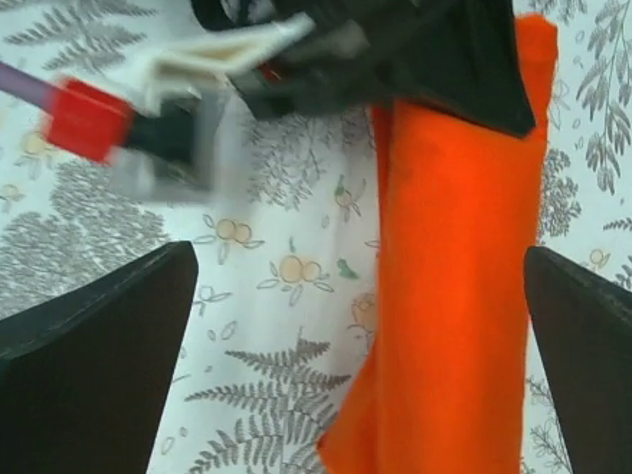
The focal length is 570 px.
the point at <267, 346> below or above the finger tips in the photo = below
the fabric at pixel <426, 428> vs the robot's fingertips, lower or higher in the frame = lower
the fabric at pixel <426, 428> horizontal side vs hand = right
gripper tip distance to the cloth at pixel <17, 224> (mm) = 190
